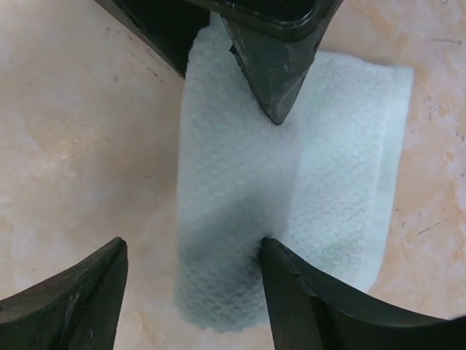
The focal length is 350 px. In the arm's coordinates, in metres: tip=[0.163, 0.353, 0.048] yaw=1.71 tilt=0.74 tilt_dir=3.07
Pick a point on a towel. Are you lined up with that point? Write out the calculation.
Towel: pixel (289, 182)
Spot straight below the gripper: (196, 244)
Gap right in the picture ≈ 0.047 m
Gap up in the picture ≈ 0.025 m
Picture right, in the arm's axes = (cos(yaw), sin(yaw)) = (cos(1.71), sin(1.71)) = (-0.139, 0.990)
Picture up, in the arm's axes = (-sin(yaw), cos(yaw)) = (-0.990, -0.139)
Move = gap right × picture right + gap up × picture up = 0.047 × (-0.139, 0.990) + 0.025 × (-0.990, -0.139) = (-0.031, 0.043) m
New position = tip + move = (0.163, 0.353) + (-0.031, 0.043) = (0.132, 0.396) m
Distance to move = √((-0.031)² + 0.043²) = 0.053 m
Lined up (within 0.02 m)? 0.053 ≥ 0.02, so no
